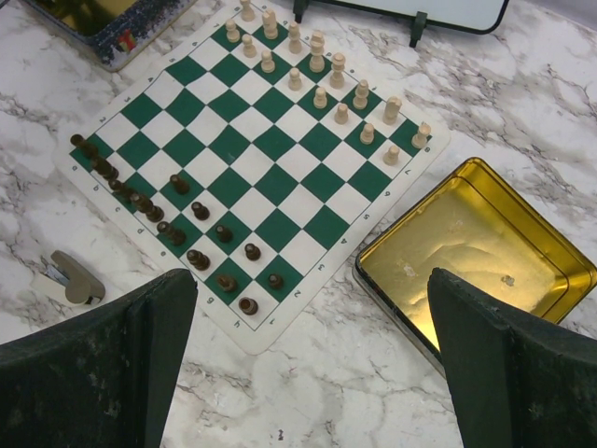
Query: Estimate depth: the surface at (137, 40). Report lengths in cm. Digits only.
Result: 50.1
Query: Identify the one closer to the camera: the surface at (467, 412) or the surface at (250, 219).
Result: surface at (467, 412)
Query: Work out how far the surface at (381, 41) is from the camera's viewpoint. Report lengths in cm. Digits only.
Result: 51.0
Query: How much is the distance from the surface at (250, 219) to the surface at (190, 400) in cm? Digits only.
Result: 19.0
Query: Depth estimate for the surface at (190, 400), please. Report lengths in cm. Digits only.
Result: 39.6
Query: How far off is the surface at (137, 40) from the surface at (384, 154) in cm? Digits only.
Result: 32.8
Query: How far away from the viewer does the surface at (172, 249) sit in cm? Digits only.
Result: 43.9
